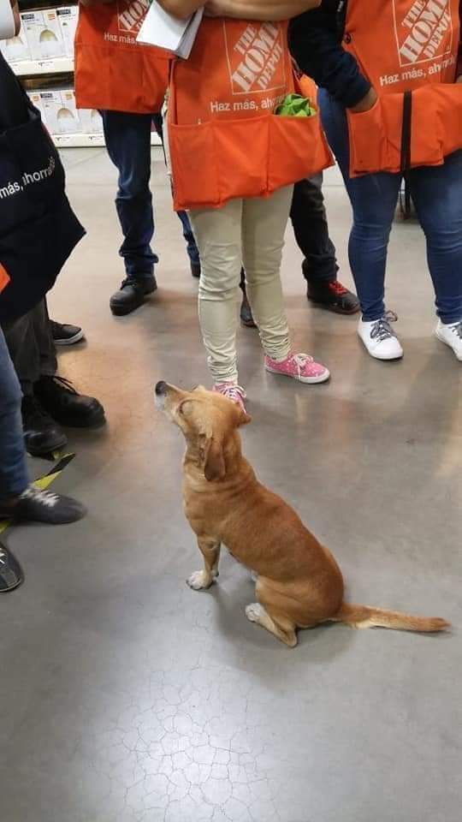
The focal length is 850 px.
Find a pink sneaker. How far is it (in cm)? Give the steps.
Position in the image: (299, 368)
Opposite edges: (264, 362), (329, 374)
Size in the image = √((329 − 264)² + (374 − 362)²) = 66 px
Physical size ≈ 19.2 cm
Depth = focal length × physical size ÷ size in the image = 850 × 19.2 ÷ 66 = 247.3 cm
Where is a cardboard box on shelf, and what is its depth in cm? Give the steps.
Position in the image: (68, 26)
Opposite edges: (67, 6), (69, 56)
Size in the image = √((69 − 67)² + (56 − 6)²) = 50 px
Physical size ≈ 27.4 cm
Depth = focal length × physical size ÷ size in the image = 850 × 27.4 ÷ 50 = 465.8 cm
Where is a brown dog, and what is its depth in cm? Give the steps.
Position in the image: (258, 528)
Opposite edges: (156, 387), (353, 626)
Size in the image = √((353 − 156)² + (626 − 387)²) = 310 px
Physical size ≈ 63.7 cm
Depth = focal length × physical size ÷ size in the image = 850 × 63.7 ÷ 310 = 174.7 cm
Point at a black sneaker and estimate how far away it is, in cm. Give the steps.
Position in the image: (68, 403)
Opposite edges: (35, 384), (103, 423)
Size in the image = √((103 − 35)² + (423 − 384)²) = 78 px
Physical size ≈ 22.0 cm
Depth = focal length × physical size ÷ size in the image = 850 × 22.0 ÷ 78 = 239.7 cm
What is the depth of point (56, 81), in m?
4.97
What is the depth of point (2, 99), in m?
1.82
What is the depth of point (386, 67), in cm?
208.0
